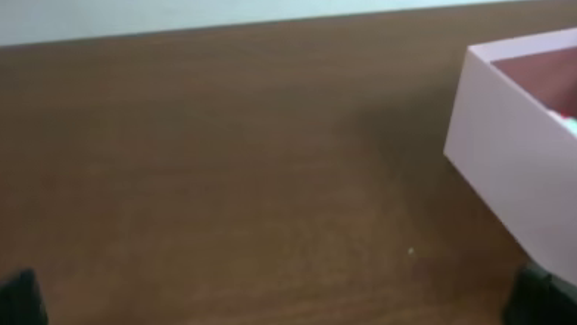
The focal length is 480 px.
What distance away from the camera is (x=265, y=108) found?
43.1 centimetres

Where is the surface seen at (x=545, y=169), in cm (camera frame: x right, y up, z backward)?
(14.4, -0.4, -27.1)

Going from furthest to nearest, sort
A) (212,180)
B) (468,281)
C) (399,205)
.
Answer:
(212,180) → (399,205) → (468,281)

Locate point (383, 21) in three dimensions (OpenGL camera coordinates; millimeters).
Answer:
(114, 170, -563)

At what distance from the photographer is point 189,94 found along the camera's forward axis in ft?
1.489

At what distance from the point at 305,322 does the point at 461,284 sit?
3.72 inches

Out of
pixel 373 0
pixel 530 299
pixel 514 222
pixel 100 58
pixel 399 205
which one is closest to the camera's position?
pixel 530 299

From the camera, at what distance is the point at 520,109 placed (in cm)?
28.0

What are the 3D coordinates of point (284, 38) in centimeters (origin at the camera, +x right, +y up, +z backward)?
(-0.4, 14.2, -53.8)

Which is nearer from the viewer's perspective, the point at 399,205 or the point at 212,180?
the point at 399,205

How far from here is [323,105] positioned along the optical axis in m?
0.432

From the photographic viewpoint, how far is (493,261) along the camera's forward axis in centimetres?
29.8

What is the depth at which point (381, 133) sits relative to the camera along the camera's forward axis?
0.398 m

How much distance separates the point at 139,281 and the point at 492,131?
0.242 metres

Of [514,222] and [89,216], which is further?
[89,216]

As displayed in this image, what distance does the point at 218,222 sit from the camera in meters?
0.329

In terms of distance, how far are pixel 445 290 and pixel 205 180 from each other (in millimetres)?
182

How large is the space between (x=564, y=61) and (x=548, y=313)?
31.3 cm

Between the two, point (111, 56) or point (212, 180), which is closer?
point (212, 180)

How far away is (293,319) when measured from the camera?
274 mm

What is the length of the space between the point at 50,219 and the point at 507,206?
0.309 meters

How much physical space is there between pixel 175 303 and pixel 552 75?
0.301 metres

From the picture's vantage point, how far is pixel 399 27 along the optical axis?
55.1 centimetres
